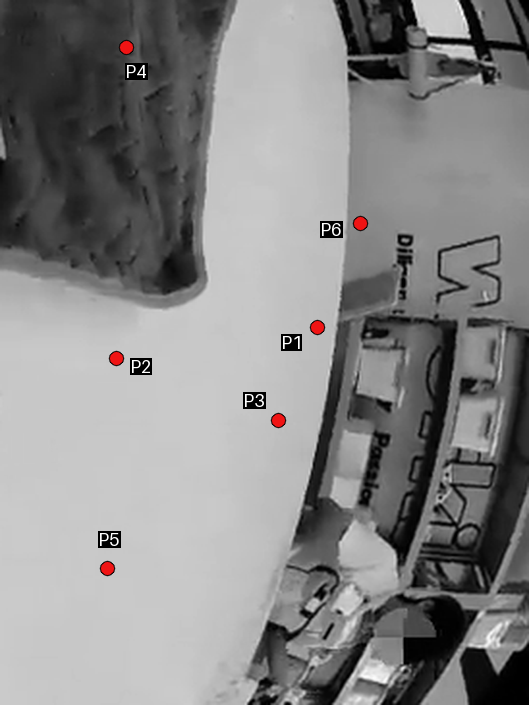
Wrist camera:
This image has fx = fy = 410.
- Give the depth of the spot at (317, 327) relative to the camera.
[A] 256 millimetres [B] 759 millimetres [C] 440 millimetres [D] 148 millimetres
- [B]
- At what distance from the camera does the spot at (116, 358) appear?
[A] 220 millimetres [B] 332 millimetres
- [A]
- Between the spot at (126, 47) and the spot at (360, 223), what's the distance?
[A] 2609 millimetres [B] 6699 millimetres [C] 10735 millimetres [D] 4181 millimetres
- [A]
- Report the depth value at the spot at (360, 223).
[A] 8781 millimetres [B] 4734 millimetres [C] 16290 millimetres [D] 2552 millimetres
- [D]
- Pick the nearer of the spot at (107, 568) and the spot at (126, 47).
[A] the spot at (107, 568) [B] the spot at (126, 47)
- [B]
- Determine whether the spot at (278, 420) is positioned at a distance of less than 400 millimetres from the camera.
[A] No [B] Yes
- [A]
